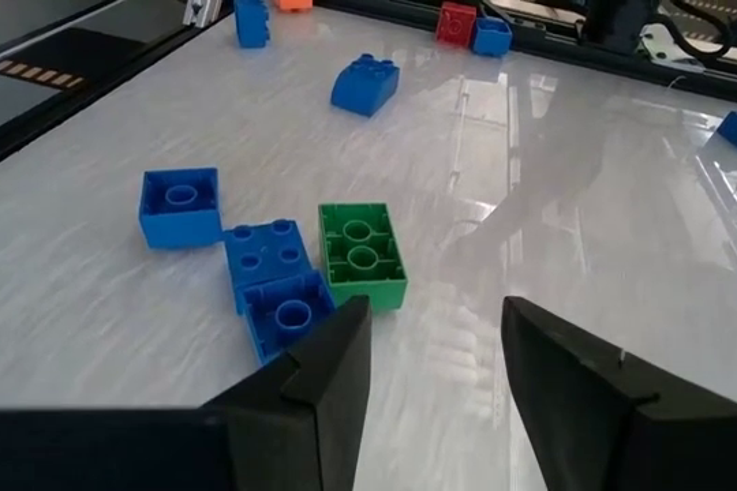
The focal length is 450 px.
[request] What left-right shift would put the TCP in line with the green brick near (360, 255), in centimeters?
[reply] Something like 2.1 cm left.
